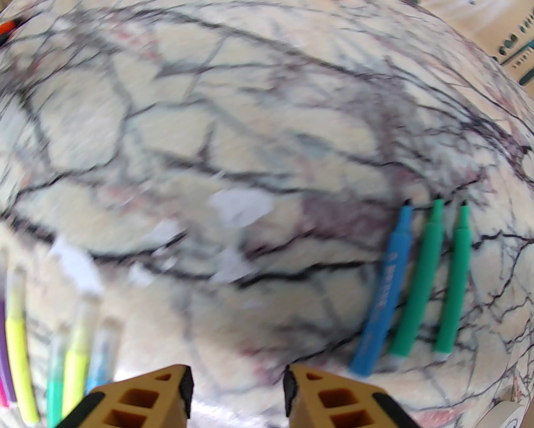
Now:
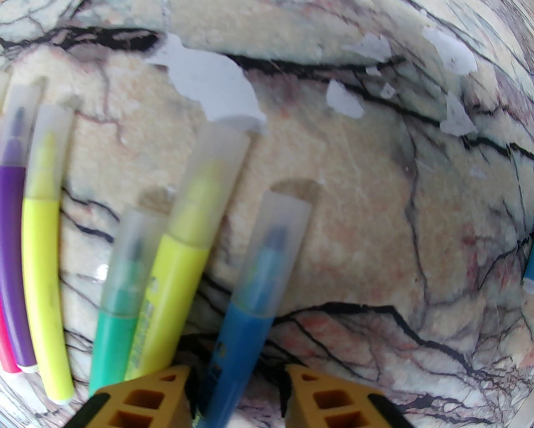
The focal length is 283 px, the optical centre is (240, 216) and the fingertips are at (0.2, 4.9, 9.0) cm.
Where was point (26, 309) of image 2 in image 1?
[11, 372]
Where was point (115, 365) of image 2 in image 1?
[57, 407]
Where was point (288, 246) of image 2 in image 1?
[109, 352]
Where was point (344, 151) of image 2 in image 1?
[141, 305]
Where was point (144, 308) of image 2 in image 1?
[64, 379]
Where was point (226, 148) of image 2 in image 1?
[85, 310]
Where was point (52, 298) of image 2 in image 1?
[23, 367]
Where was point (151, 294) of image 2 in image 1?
[66, 372]
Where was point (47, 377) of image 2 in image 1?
[23, 410]
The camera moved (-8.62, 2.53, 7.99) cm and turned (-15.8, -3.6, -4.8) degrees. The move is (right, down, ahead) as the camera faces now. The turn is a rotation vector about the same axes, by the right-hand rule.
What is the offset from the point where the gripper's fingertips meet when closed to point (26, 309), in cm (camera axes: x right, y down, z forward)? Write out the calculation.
Same point in image 1: (11, 372)
Lens distortion: too large to triangulate
Depth by eye: about 8.8 cm
Right of the camera: about -9.2 cm
Down from the camera: about 4.0 cm
Offset = (right, down, depth) - fingertips = (-9.2, 4.0, 8.8) - (0.2, 4.9, 9.0) = (-9.4, -0.9, -0.2) cm
Would closing now pinch that exact spot? no
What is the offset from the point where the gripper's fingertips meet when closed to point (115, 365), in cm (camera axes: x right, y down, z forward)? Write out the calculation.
Same point in image 1: (57, 407)
Lens distortion: too large to triangulate
Depth by eye: about 8.3 cm
Right of the camera: about -4.5 cm
Down from the camera: about 5.4 cm
Offset = (right, down, depth) - fingertips = (-4.5, 5.4, 8.3) - (0.2, 4.9, 9.0) = (-4.7, 0.5, -0.7) cm
Would closing now pinch that exact spot? maybe
